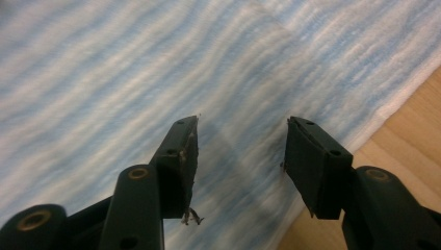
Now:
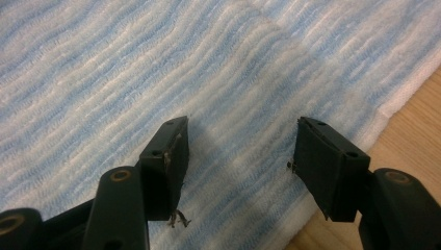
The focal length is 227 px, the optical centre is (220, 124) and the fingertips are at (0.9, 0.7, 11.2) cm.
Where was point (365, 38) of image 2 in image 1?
[368, 44]
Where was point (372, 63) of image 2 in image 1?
[373, 68]
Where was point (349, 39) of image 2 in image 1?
[354, 45]
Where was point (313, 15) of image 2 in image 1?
[322, 21]
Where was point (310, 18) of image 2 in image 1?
[319, 23]
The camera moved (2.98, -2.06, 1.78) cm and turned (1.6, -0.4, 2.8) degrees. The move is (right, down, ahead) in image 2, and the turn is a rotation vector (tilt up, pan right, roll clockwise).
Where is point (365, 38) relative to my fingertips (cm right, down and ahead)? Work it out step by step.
Same point in image 1: (368, 44)
Lens distortion: small
Corrected for the turn = (368, 44) rotated by (-1.6, 0.4, -2.8) degrees = (365, 44)
Parallax in y = 44 - 38 = 6 px, too small to triangulate
Depth by eye ≈ 12.7 cm
Right of the camera = (x - centre x) * depth / focal length = (365 - 220) * 12.7 / 227 = 8.1 cm
Down from the camera = (y - centre y) * depth / focal length = (38 - 124) * 12.7 / 227 = -4.8 cm
Offset = (right, down, depth) - fingertips = (8.1, -4.8, 12.7) - (0.9, 0.7, 11.2) = (7.2, -5.5, 1.5) cm
Would the fingertips close on that exact spot? no
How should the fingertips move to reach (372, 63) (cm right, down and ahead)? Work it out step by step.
Same point in image 1: (373, 68)
Lens distortion: small
Corrected for the turn = (373, 68) rotated by (-1.6, 0.4, -2.8) degrees = (371, 67)
Parallax in y = 67 - 63 = 4 px, too small to triangulate
Depth by eye ≈ 12.3 cm
Right of the camera = (x - centre x) * depth / focal length = (372 - 220) * 12.3 / 227 = 8.2 cm
Down from the camera = (y - centre y) * depth / focal length = (63 - 124) * 12.3 / 227 = -3.3 cm
Offset = (right, down, depth) - fingertips = (8.2, -3.3, 12.3) - (0.9, 0.7, 11.2) = (7.3, -4.0, 1.1) cm
Would the fingertips close on that exact spot? no
